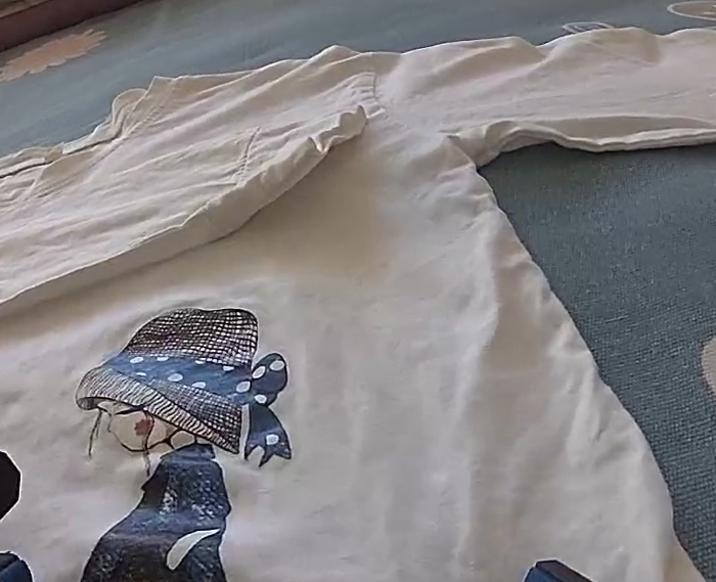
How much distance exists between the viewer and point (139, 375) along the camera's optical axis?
23.6cm

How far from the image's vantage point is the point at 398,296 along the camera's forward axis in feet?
0.796

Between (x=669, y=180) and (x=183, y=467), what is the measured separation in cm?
19.6

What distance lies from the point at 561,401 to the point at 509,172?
0.413 feet

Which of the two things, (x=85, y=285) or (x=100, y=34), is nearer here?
(x=85, y=285)

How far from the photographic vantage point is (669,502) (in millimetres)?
151

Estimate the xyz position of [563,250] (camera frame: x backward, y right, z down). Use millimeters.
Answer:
(-245, 67, -14)

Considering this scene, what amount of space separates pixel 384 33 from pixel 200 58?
0.467ft

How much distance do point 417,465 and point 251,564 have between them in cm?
4.7

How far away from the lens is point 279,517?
0.181 metres

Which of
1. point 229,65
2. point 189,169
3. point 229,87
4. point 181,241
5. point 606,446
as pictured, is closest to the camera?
point 606,446

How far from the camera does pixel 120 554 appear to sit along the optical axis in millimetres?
178

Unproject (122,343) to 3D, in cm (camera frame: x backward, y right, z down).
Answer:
(-25.6, -8.2, 1.7)

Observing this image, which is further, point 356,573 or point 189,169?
point 189,169

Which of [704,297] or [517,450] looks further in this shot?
[704,297]

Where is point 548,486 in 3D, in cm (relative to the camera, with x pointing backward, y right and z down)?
(-16.9, 4.5, 4.4)

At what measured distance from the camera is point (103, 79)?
0.590m

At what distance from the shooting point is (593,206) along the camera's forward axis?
26.0 cm

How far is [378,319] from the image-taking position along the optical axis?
23.5 cm

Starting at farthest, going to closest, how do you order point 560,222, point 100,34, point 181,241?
point 100,34, point 181,241, point 560,222

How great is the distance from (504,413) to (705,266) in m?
0.088

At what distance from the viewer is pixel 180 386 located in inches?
8.99

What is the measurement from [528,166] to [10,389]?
21.2 cm
